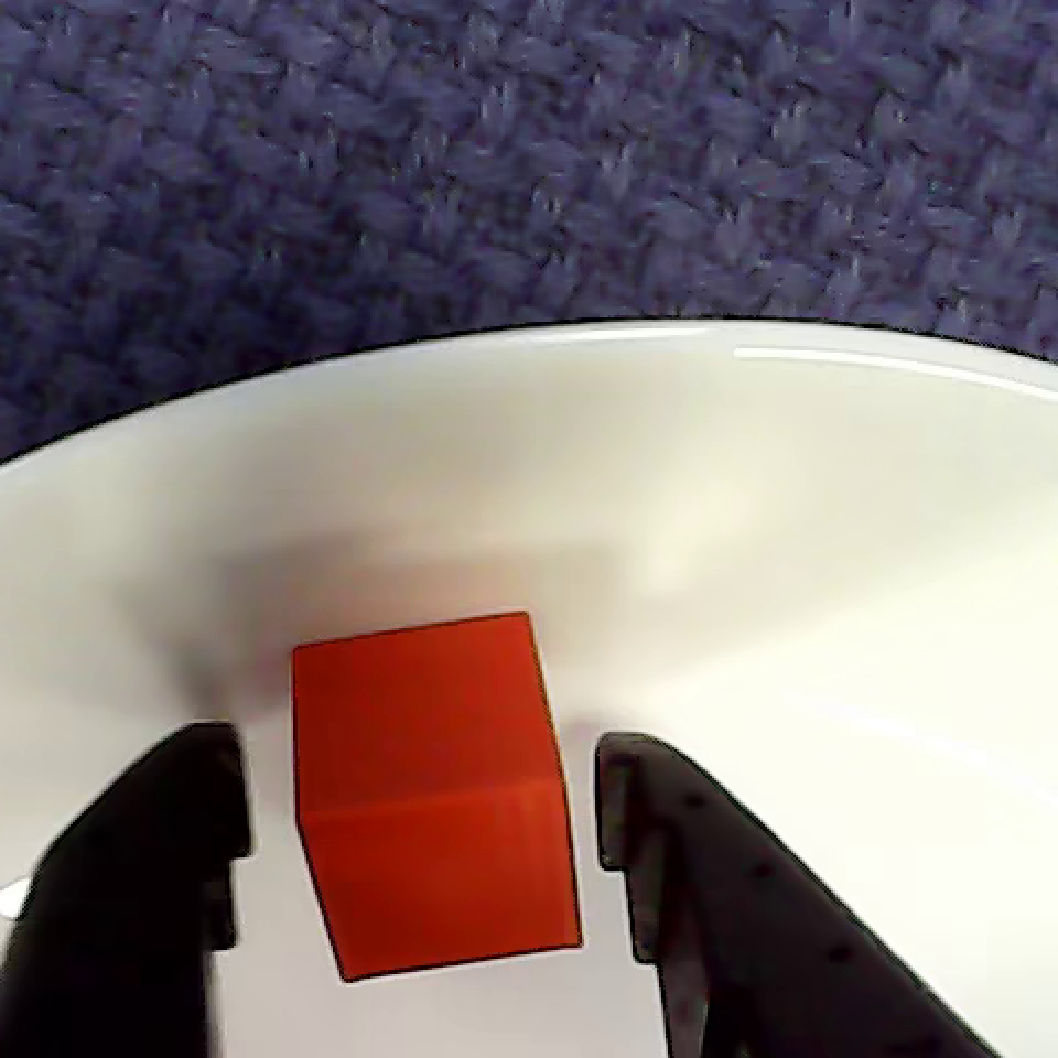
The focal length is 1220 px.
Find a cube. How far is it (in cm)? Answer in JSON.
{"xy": [428, 770], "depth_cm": 10.1}
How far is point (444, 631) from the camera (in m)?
0.112
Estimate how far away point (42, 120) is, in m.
0.098
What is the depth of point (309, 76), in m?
0.098
